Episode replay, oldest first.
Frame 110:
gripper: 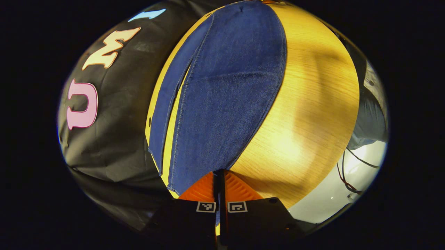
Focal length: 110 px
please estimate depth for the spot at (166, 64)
Roughly 46.0 cm.
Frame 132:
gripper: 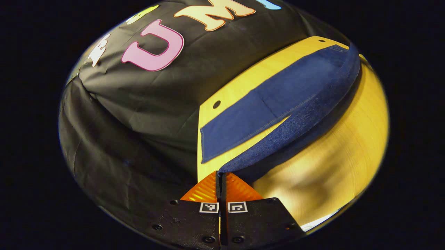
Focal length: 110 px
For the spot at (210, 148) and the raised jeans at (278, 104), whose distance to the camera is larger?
The spot at (210, 148).
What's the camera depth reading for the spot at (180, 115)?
Roughly 74.5 cm.
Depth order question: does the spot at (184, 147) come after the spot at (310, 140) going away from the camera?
Yep.
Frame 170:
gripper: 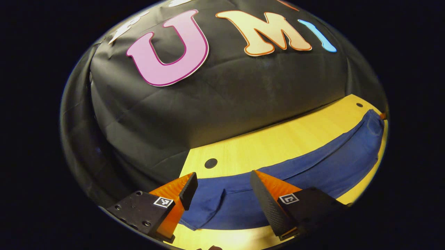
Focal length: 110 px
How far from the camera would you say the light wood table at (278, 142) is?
Roughly 35.9 cm.
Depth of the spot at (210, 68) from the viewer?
Roughly 30.1 cm.
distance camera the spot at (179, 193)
Roughly 8.2 cm.
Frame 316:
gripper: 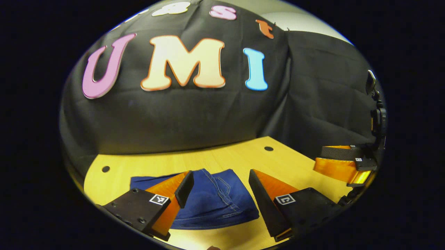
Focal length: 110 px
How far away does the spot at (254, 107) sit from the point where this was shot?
Roughly 56.2 cm.
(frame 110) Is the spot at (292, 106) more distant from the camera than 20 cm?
Nope.
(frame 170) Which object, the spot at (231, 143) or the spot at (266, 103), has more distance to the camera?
The spot at (231, 143).
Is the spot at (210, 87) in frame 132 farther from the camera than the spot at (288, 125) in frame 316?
Nope.
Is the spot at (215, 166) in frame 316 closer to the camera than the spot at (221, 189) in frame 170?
Nope.
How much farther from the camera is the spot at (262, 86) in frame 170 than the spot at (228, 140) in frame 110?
20.7 cm.
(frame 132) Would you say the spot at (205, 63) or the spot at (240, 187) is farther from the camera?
The spot at (205, 63).
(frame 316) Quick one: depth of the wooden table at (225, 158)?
Roughly 45.5 cm.
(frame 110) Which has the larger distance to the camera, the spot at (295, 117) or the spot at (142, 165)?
The spot at (142, 165).
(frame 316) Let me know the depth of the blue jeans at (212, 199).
Roughly 22.0 cm.
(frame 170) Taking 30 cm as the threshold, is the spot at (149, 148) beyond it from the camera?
Yep.
